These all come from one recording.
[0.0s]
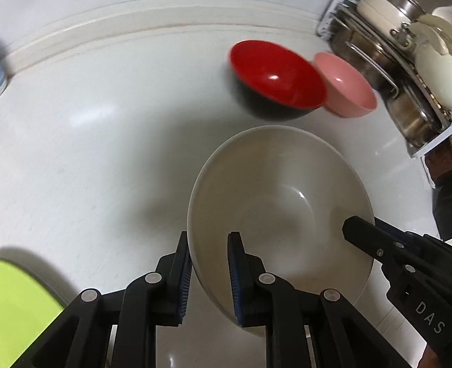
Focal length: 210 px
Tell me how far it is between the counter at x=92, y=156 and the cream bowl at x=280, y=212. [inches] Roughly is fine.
From the counter at x=92, y=156 to the cream bowl at x=280, y=212 it is 8 in.
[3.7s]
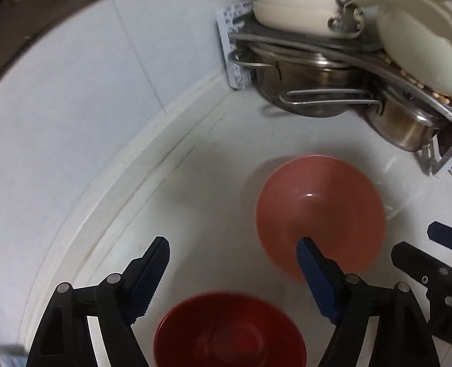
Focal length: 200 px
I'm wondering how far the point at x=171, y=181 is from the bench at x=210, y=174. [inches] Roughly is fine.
The bench at x=210, y=174 and the point at x=171, y=181 are 2 in apart.
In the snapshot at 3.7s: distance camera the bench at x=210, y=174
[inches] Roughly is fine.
The distance from the camera to the bench at x=210, y=174 is 10 in.
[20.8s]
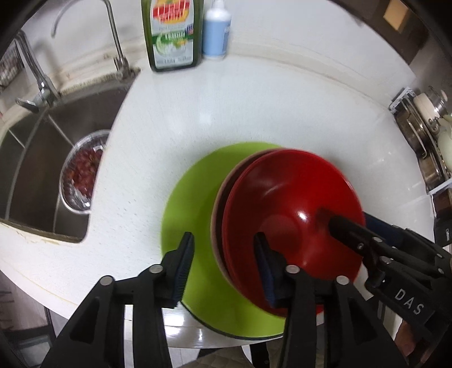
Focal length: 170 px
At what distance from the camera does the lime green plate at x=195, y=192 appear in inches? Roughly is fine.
Measured from the camera, the lime green plate at x=195, y=192 is 7 in away.
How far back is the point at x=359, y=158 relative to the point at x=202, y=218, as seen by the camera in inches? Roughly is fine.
The camera's distance to the point at x=359, y=158 is greater than its distance to the point at x=202, y=218 by 3 in.
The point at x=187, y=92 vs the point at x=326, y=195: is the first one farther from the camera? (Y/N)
Y
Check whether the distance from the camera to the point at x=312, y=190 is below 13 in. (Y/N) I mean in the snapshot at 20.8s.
Y
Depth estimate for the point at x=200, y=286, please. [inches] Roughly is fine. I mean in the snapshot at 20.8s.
The estimated depth of the point at x=200, y=286 from the camera is 6 in.
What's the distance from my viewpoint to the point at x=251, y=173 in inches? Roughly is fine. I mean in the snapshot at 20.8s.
From where the picture was taken, the point at x=251, y=173 is about 5 in away.
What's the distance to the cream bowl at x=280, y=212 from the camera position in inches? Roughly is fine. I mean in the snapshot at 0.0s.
From where the picture was taken, the cream bowl at x=280, y=212 is about 7 in away.
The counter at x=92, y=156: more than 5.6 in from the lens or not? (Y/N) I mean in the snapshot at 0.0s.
Y
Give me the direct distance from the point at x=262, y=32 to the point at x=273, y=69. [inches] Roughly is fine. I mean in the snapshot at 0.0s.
Between the point at x=262, y=32 and the point at x=273, y=69, the distance is 8 in.
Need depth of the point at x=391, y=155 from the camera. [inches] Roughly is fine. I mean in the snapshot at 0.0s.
The estimated depth of the point at x=391, y=155 from the camera is 13 in.
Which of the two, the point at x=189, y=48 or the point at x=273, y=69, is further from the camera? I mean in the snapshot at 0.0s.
Between the point at x=273, y=69 and the point at x=189, y=48, the one that lies farther from the camera is the point at x=189, y=48.
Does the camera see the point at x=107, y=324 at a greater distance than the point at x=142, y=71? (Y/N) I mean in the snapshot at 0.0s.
N
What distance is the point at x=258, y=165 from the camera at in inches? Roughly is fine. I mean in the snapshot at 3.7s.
The point at x=258, y=165 is at a depth of 10 in.
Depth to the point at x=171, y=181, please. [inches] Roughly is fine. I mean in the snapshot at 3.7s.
The camera is separated from the point at x=171, y=181 by 10 in.
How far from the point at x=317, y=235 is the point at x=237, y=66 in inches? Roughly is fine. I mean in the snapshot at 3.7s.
The straight-line distance between the point at x=237, y=66 and the point at x=317, y=235 is 11 in.
